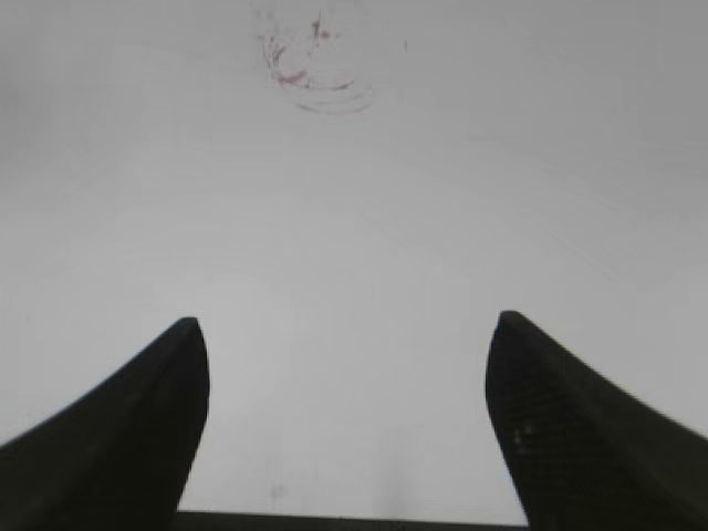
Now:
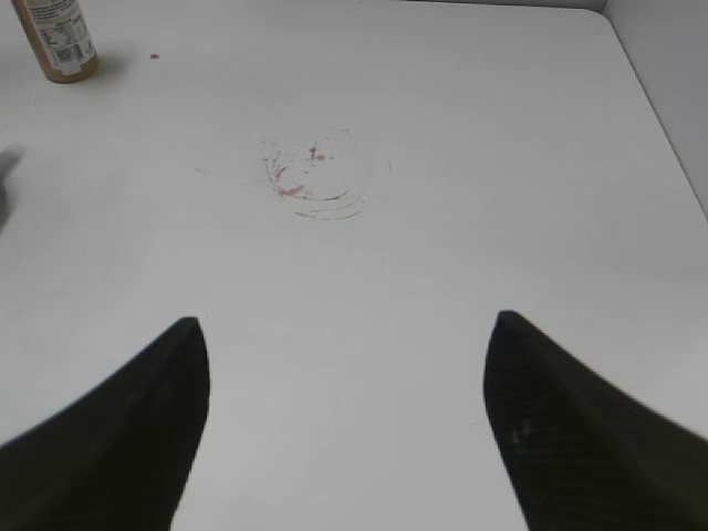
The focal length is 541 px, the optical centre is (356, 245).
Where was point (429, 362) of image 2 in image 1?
[443, 278]
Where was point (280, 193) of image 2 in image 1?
[279, 80]
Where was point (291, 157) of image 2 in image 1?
[291, 35]
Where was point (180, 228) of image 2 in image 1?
[168, 123]
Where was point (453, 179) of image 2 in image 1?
[478, 64]
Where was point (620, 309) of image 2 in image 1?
[656, 219]
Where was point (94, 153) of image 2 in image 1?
[65, 30]
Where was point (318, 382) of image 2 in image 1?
[323, 298]
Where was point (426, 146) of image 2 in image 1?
[449, 21]
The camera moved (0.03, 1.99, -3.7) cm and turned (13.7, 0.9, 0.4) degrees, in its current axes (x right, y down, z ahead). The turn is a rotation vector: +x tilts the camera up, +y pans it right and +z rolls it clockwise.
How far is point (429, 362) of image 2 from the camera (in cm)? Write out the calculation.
In image 1: (443, 278)
Lens distortion: small
Corrected for the turn = (443, 278) rotated by (-13.7, -0.9, -0.4) degrees = (439, 411)
Shift in y = 411 - 362 = 49 px
Pixels from centre = 411 - 245 = 166 px
Depth = (focal length * move down - pixels from centre * move ahead) / shift = (541 * 1.99 - 166 * (-3.7)) / 49 = (1076.59 - (-614.2)) / 49 = 1690.79 / 49 = 34.5 cm
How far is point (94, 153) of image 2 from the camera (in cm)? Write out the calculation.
In image 1: (65, 30)
Lens distortion: small
Corrected for the turn = (65, 30) rotated by (-13.7, -0.9, -0.4) degrees = (71, 170)
Shift in x = 71 - 94 = -23 px
Pixels from centre = 71 - 356 = -285 px
Depth = (focal length * move right - pixels from centre * move ahead) / shift = (541 * 0.03 - (-285) * (-3.7)) / (-23) = (16.23 - 1054.5) / (-23) = -1038.27 / (-23) = 45.1 cm
